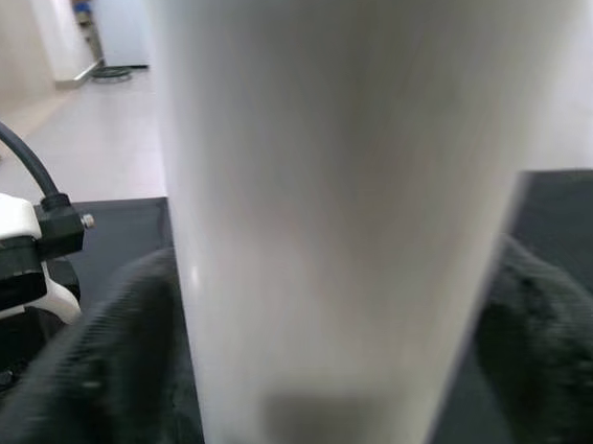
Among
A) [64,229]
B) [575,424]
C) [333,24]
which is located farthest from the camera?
[64,229]

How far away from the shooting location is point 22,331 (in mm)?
165

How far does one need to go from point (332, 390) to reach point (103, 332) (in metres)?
0.036

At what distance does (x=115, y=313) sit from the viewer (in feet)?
0.220

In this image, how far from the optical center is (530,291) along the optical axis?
66 mm

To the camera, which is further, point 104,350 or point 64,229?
point 64,229

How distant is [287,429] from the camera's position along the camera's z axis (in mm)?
69

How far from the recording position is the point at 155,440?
6.9 centimetres

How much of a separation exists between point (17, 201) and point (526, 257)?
15.9cm

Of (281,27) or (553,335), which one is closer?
(281,27)

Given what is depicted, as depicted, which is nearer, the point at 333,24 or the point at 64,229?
the point at 333,24

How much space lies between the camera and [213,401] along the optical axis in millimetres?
70

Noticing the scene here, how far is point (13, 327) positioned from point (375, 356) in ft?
0.517

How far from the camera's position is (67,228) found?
6.63 inches

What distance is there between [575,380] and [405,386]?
24 millimetres

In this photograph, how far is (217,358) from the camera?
65 mm

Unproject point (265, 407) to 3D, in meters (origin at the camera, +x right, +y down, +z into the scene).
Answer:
(-0.005, 0.029, 0.067)

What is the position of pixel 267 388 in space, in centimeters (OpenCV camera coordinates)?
(-0.4, 2.5, 6.5)

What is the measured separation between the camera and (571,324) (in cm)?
6.3

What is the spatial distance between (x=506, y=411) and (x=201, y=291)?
56 millimetres

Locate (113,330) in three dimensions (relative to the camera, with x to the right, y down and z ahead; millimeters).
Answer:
(-28, 17, 65)

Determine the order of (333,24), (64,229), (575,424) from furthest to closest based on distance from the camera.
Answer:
1. (64,229)
2. (575,424)
3. (333,24)
